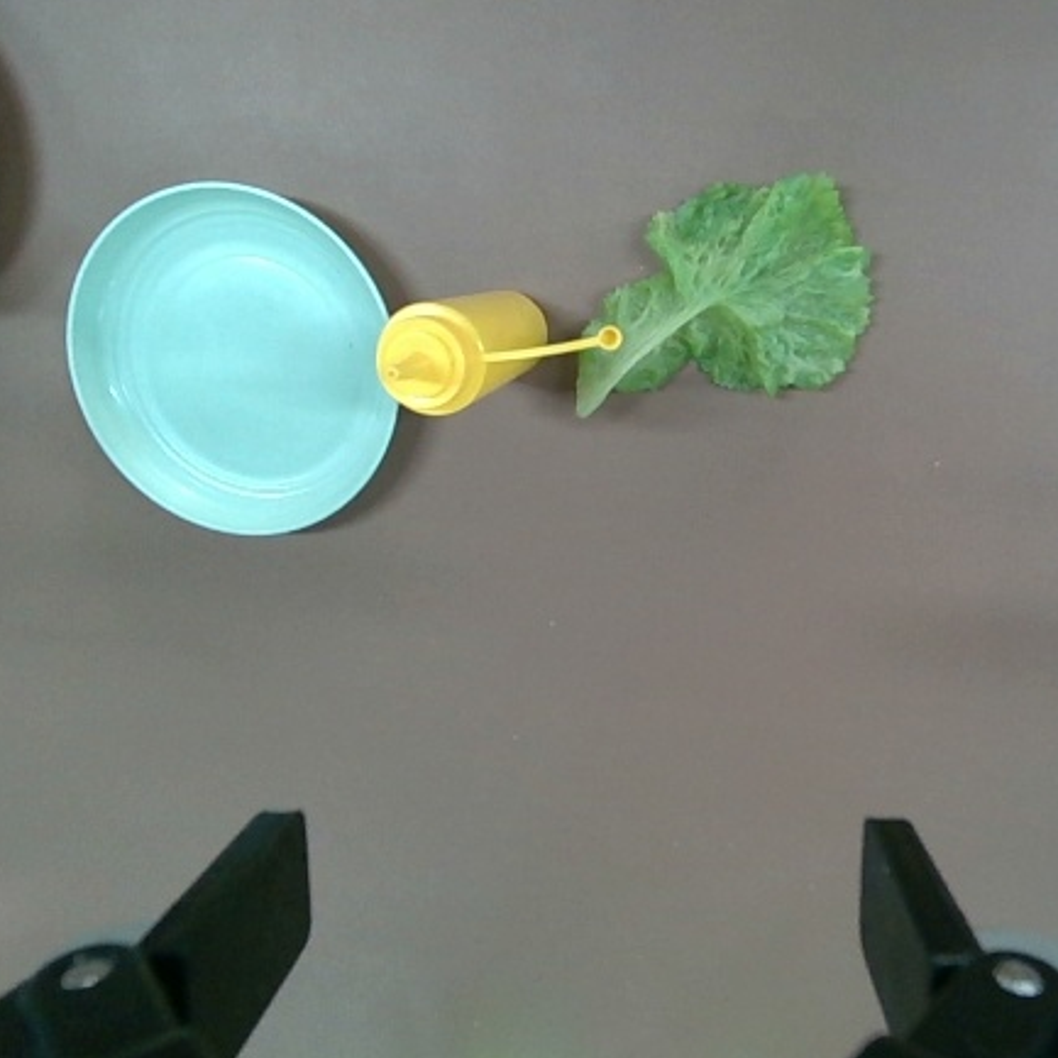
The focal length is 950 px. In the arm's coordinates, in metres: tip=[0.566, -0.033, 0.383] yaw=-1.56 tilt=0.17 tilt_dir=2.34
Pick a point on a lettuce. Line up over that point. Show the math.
Lettuce: pixel (761, 296)
Where the gripper would land: (712, 444)
Offset right in the picture ~ 0.027 m
Offset up in the picture ~ 0.082 m
Picture right, in the arm's axes = (cos(yaw), sin(yaw)) = (cos(-1.56), sin(-1.56)) = (0.011, -1.000)
Picture up, in the arm's axes = (-sin(yaw), cos(yaw)) = (1.000, 0.011)
Move = offset right * picture right + offset up * picture up = 0.027 * (0.011, -1.000) + 0.082 * (1.000, 0.011) = (0.082, -0.026) m
Goal = tip + move = (0.566, -0.033) + (0.082, -0.026) = (0.648, -0.059) m
Distance to move = sqrt(0.082**2 + (-0.026)**2) = 0.086 m
Lined up to begin with (within 0.02 m)? 0.086 >= 0.02, so no
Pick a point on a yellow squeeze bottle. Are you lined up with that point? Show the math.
Yellow squeeze bottle: pixel (445, 350)
Where the gripper would land: (712, 444)
Offset right in the picture ~ -0.100 m
Offset up in the picture ~ 0.065 m
Picture right, in the arm's axes = (cos(yaw), sin(yaw)) = (cos(-1.56), sin(-1.56)) = (0.011, -1.000)
Picture up, in the arm's axes = (-sin(yaw), cos(yaw)) = (1.000, 0.011)
Move = offset right * picture right + offset up * picture up = -0.100 * (0.011, -1.000) + 0.065 * (1.000, 0.011) = (0.064, 0.101) m
Goal = tip + move = (0.566, -0.033) + (0.064, 0.101) = (0.630, 0.068) m
Distance to move = sqrt(0.064**2 + 0.101**2) = 0.120 m
Lined up (within 0.02 m)? 0.120 >= 0.02, so no
